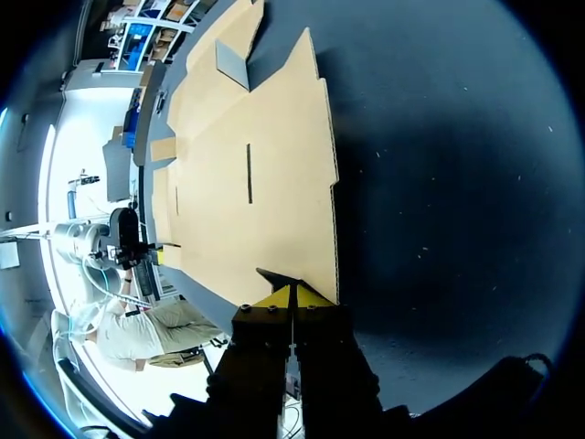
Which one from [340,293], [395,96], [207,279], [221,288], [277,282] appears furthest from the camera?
[207,279]

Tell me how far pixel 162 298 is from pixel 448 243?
1.512 metres

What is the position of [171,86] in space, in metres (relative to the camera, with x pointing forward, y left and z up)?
(0.340, 0.328, 0.355)

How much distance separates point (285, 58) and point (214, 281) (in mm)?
215

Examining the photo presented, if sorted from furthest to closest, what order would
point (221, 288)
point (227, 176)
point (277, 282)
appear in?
1. point (221, 288)
2. point (227, 176)
3. point (277, 282)

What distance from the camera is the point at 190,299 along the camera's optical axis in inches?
10.59

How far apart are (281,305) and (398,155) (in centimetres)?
8.5

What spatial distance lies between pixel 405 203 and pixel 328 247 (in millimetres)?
43

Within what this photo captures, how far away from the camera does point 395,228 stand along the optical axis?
0.243 feet

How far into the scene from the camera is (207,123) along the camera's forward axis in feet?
0.583

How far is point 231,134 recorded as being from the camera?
146 mm

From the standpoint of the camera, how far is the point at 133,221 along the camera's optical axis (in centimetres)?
27.9

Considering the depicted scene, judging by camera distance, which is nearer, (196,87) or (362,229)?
(362,229)

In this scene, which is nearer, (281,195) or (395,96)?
(395,96)

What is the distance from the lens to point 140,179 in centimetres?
101.3

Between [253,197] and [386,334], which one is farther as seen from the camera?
[253,197]

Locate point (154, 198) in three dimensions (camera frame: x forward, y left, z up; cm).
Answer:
(28.7, 26.0, 3.9)

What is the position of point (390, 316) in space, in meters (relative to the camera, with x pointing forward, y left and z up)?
(0.076, -0.046, -0.047)

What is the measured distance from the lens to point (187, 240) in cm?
23.2

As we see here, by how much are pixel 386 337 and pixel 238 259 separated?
122mm

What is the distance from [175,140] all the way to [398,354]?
1.199ft

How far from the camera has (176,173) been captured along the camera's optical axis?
0.252 metres

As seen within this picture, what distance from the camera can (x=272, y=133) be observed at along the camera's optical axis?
0.365 ft
